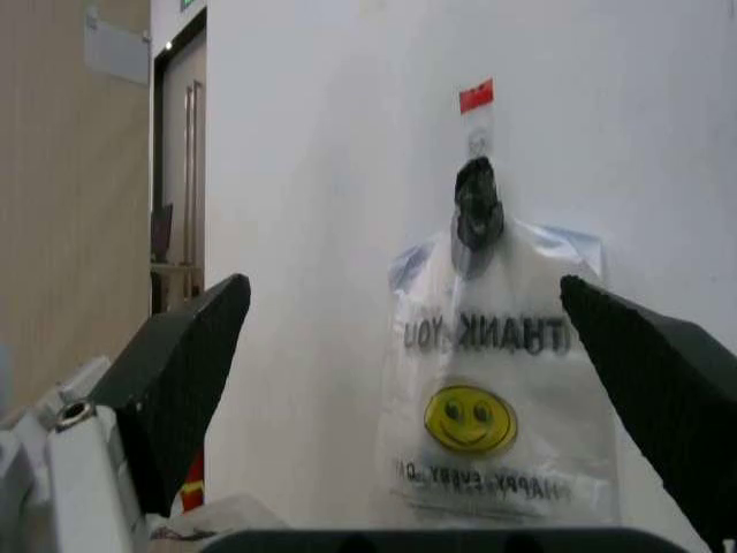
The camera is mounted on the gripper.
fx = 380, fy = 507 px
How long is the yellow smiley physically? (Unit: centimeters) Answer in a sentence.
=> In real life, the yellow smiley is about 11.1 cm long.
What's the depth to the lettered bag? (Unit: centimeters) Tell me briefly.
=> The depth at the lettered bag is 46.1 cm.
What's the depth of the yellow smiley in this frame? (Unit: centimeters) Tell me briefly.
=> The yellow smiley sits 46.2 cm from the camera.
